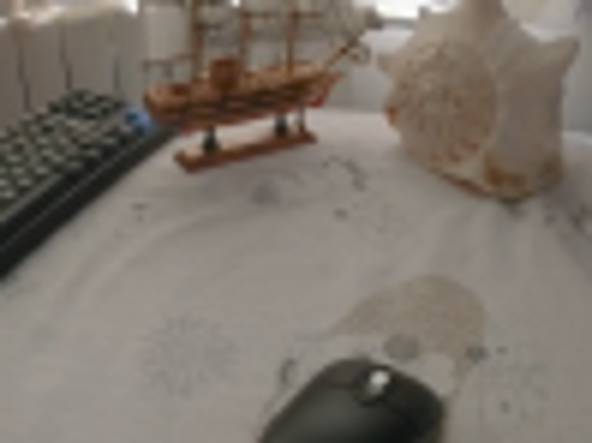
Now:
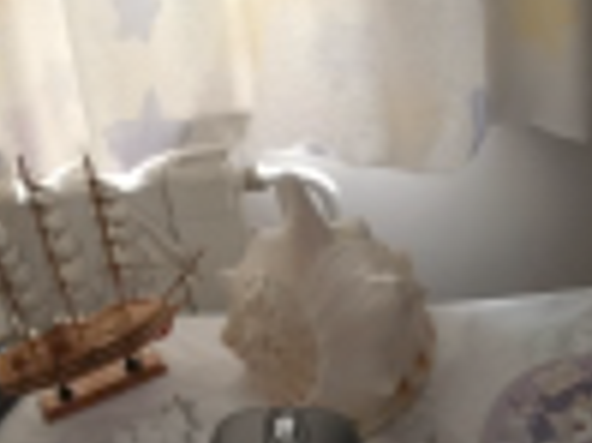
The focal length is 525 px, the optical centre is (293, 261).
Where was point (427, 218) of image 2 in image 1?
hidden
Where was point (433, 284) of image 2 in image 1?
hidden
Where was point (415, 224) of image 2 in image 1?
hidden
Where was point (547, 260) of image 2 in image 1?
out of view
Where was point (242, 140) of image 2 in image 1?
out of view
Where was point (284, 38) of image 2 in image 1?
out of view
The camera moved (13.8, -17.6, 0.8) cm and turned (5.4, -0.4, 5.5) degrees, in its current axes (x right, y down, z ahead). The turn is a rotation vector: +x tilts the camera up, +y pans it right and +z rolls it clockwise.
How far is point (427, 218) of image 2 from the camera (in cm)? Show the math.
Match in image 1: hidden, so can't triangulate
Depth ~ 77.4 cm
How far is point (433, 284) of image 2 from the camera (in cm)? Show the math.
Match in image 1: hidden, so can't triangulate
Depth ~ 83.1 cm
